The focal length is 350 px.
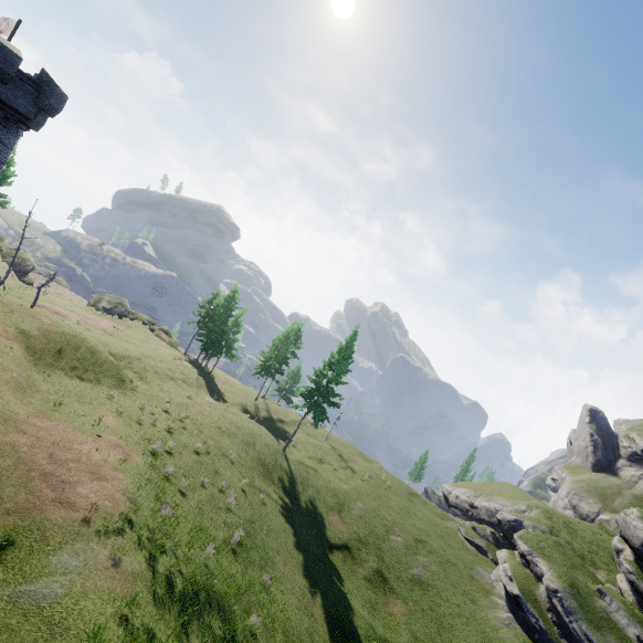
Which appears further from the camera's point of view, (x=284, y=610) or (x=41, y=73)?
(x=41, y=73)

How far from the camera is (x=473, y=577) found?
32.6m

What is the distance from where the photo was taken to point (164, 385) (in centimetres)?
3495

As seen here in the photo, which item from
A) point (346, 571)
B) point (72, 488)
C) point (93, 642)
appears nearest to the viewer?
point (93, 642)

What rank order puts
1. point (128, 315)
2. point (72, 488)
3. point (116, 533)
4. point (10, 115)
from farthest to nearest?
1. point (128, 315)
2. point (10, 115)
3. point (72, 488)
4. point (116, 533)

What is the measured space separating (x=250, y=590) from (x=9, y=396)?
51.2ft

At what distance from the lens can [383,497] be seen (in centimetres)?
4109

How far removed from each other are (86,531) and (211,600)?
614cm

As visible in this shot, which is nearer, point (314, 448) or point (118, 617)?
point (118, 617)

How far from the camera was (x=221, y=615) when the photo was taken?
14.7 m

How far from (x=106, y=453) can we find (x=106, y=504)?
4.15 meters

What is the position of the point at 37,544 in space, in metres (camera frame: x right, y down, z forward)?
(-9.30, 7.30, 11.53)

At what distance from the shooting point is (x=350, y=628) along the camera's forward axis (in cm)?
2107

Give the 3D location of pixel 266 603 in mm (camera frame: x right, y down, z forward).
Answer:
(-2822, 14602, 17955)

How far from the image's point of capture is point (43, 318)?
28.5 meters

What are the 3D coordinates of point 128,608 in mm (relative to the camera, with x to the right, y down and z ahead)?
(-5951, 8870, 10802)

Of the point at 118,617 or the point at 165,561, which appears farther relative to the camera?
the point at 165,561

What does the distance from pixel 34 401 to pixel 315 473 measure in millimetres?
25945

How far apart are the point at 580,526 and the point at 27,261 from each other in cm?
9495

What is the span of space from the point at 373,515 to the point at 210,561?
23.0 meters

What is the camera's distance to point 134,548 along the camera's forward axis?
1316 centimetres

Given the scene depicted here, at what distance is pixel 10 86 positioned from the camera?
21.9m

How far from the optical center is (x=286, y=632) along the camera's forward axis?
17.3 m
